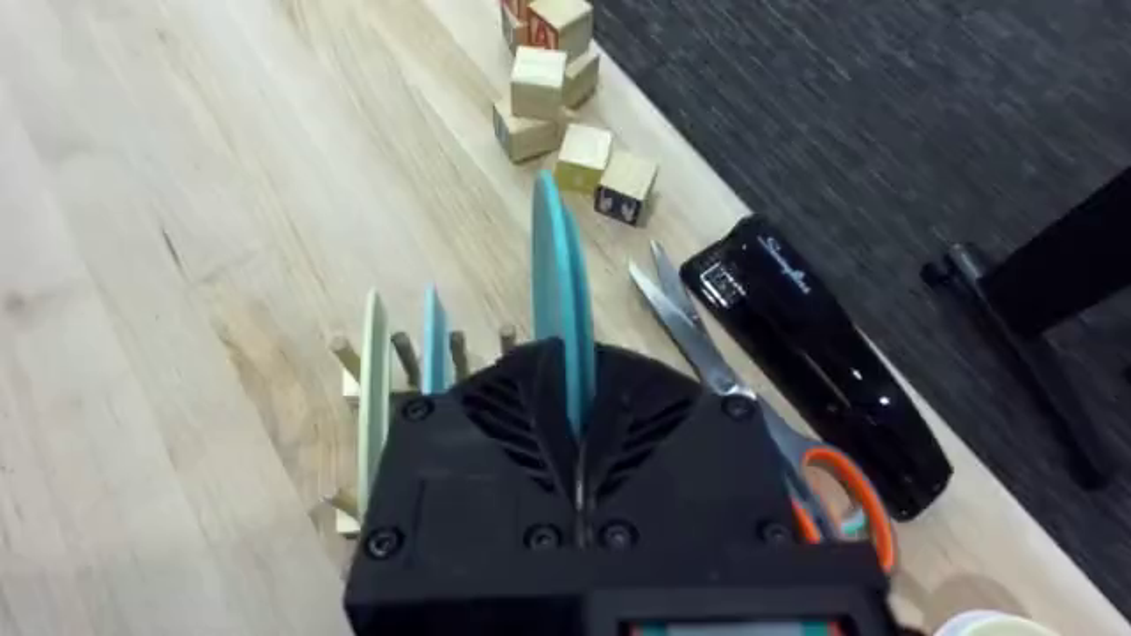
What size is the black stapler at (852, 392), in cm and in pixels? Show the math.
Real span: about 16.9 cm
Opposite edges: (719, 242), (941, 492)
Span in the image = sqrt((941 - 719)^2 + (492 - 242)^2) = 334 px
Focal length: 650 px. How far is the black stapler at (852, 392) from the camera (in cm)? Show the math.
Distance from the camera = focal length * real span / span in the image = 650 * 16.9 / 334 = 32.9 cm
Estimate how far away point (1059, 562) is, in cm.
34.0
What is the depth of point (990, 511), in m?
0.349
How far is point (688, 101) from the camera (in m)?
1.609
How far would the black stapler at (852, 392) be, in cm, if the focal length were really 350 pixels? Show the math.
Distance from the camera = focal length * real span / span in the image = 350 * 16.9 / 334 = 17.7 cm
